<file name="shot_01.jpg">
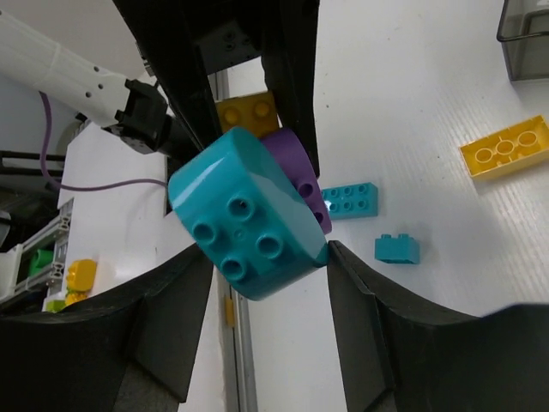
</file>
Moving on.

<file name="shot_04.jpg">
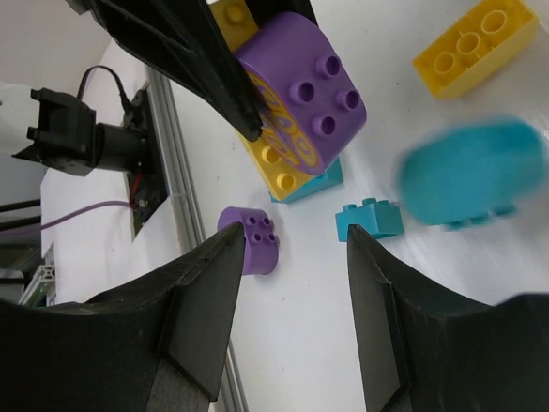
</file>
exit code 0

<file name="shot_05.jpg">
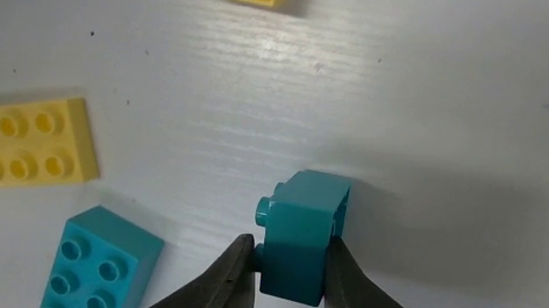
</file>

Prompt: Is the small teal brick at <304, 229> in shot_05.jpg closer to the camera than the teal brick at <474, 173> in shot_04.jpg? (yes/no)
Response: Yes.

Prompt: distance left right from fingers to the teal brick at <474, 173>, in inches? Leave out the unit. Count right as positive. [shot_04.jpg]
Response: 3

